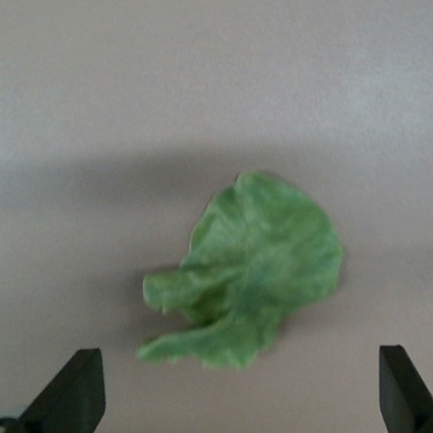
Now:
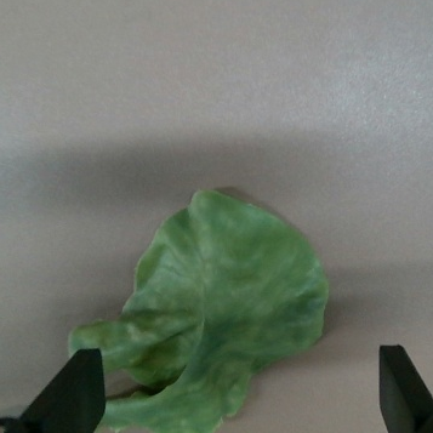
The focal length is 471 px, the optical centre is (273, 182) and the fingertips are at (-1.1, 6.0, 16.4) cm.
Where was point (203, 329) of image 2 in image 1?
[247, 277]
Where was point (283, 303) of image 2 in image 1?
[307, 260]
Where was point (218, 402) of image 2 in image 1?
[256, 336]
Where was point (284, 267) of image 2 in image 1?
[308, 232]
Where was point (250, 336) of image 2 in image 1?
[282, 285]
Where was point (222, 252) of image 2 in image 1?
[262, 219]
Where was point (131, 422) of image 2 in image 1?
[187, 351]
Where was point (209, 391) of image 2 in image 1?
[249, 327]
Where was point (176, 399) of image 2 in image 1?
[225, 330]
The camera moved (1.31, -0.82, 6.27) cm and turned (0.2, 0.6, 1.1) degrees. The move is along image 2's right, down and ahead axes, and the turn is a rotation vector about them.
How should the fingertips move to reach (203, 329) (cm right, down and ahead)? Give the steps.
Same point in image 1: (247, 277)
Lens distortion: small
Corrected for the turn = (247, 277) rotated by (-0.2, -0.6, -1.1) degrees = (244, 279)
Disparity in y = 279 − 329 = -50 px
Pixels from centre = 279 − 182 = 97 px
Depth = (focal length × move down − pixels from centre × move ahead) ÷ disparity = (471 × (-0.82) − 97 × 6.27) ÷ (-50) = (-386.22 − 608.19) ÷ (-50) = -994.41 ÷ (-50) = 19.9 cm
Right of the camera = (x − centre x) × depth ÷ focal length = (203 − 273) × 19.9 ÷ 471 = -3.0 cm
Down from the camera = (y − centre y) × depth ÷ focal length = (329 − 182) × 19.9 ÷ 471 = 6.2 cm
Offset = (right, down, depth) − fingertips = (-3.0, 6.2, 19.9) − (-1.1, 6.0, 16.4) = (-1.9, 0.2, 3.5) cm
Would closing now pinch that exact spot? no
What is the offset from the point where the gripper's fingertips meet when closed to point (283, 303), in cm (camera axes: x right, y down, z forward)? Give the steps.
Same point in image 1: (307, 260)
Lens distortion: small
Corrected for the turn = (307, 260) rotated by (-0.2, -0.6, -1.1) degrees = (304, 261)
Disparity in y = 261 − 303 = -42 px
Pixels from centre = 261 − 182 = 79 px
Depth = (focal length × move down − pixels from centre × move ahead) ÷ disparity = (471 × (-0.82) − 79 × 6.27) ÷ (-42) = (-386.22 − 495.33) ÷ (-42) = -881.55 ÷ (-42) = 21.0 cm
Right of the camera = (x − centre x) × depth ÷ focal length = (283 − 273) × 21.0 ÷ 471 = 0.4 cm
Down from the camera = (y − centre y) × depth ÷ focal length = (303 − 182) × 21.0 ÷ 471 = 5.4 cm
Offset = (right, down, depth) − fingertips = (0.4, 5.4, 21.0) − (-1.1, 6.0, 16.4) = (1.5, -0.6, 4.6) cm
Would closing now pinch that exact spot? no
